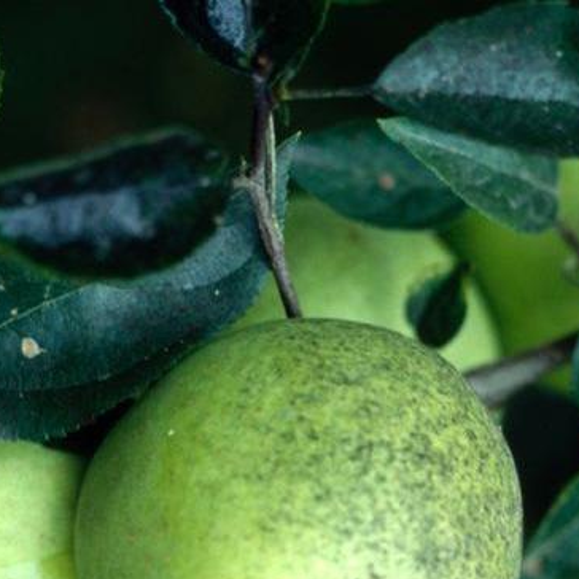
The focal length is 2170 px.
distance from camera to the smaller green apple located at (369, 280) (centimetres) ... 41.6
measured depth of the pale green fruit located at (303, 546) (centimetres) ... 31.8
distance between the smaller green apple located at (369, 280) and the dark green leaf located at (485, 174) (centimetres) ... 3.7
